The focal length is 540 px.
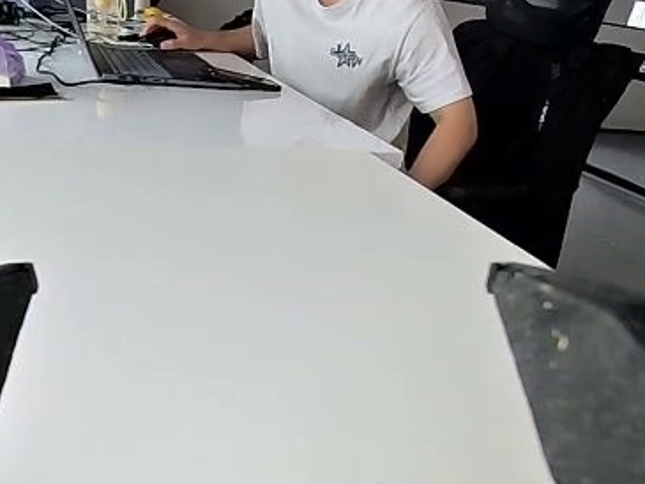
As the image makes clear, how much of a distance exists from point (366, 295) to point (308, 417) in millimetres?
119

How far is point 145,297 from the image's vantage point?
0.303 m

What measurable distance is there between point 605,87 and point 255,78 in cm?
71.9

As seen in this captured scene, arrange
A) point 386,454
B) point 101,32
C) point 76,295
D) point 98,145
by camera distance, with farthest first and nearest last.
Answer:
point 101,32 → point 98,145 → point 76,295 → point 386,454

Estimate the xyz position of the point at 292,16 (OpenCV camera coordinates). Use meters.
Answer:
(-0.056, -0.409, 0.978)

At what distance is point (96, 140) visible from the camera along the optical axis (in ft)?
1.761

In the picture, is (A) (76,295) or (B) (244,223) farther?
(B) (244,223)

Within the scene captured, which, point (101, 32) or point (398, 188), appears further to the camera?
point (101, 32)

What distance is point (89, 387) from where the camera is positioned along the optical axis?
9.18 inches

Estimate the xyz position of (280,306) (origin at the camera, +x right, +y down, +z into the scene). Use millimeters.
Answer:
(-26, 39, 319)

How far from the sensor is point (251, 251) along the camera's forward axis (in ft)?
1.234

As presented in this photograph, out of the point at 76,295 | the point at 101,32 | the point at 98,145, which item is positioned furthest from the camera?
the point at 101,32

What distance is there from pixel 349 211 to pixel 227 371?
0.241 meters

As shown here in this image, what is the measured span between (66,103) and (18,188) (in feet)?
0.934

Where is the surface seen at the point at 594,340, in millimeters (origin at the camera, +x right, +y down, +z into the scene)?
(33, 12, 68)

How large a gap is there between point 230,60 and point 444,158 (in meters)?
0.486

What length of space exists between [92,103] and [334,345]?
528mm

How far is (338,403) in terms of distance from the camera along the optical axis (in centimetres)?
25.3

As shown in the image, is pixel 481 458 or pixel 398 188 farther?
pixel 398 188

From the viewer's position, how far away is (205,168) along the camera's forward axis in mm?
512

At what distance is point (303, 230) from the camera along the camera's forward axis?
42.1cm

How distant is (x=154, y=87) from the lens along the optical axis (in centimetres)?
81.3

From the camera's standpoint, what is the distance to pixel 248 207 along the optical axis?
1.455 feet
